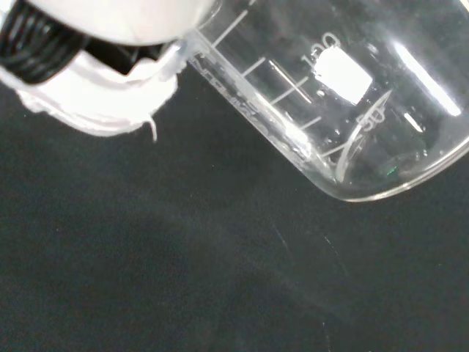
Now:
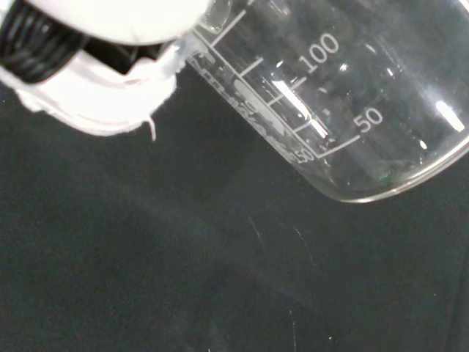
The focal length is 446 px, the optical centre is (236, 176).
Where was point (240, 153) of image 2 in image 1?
[260, 159]
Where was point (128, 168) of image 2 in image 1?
[146, 176]
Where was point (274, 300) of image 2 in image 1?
[304, 311]
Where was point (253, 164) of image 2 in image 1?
[275, 170]
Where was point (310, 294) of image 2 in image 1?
[344, 305]
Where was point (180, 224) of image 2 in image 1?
[200, 230]
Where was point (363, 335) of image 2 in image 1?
[408, 351]
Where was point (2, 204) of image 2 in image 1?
[22, 211]
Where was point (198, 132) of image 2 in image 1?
[215, 139]
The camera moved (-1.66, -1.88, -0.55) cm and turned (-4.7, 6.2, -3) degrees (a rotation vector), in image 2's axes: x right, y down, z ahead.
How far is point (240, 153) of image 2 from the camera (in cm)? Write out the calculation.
Same point in image 1: (260, 159)
Lens distortion: small
Without the rotation = (260, 159) rotated by (4.7, -6.2, 3) degrees = (214, 122)
Shift in y = 122 - 153 = -31 px
Pixels from centre = 122 - 176 = -54 px
Depth = (focal length · move down - pixels from centre · move ahead) / shift = (446 · (-1.88) - (-54) · (-0.55)) / (-31) = (-838.48 - 29.7) / (-31) = -868.18 / (-31) = 28.0 cm
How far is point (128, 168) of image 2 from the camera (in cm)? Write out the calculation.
Same point in image 1: (146, 176)
Lens distortion: small
Without the rotation = (146, 176) rotated by (4.7, -6.2, 3) degrees = (95, 133)
Shift in y = 133 - 168 = -35 px
Pixels from centre = 133 - 176 = -43 px
Depth = (focal length · move down - pixels from centre · move ahead) / shift = (446 · (-1.88) - (-43) · (-0.55)) / (-35) = (-838.48 - 23.65) / (-35) = -862.13 / (-35) = 24.6 cm
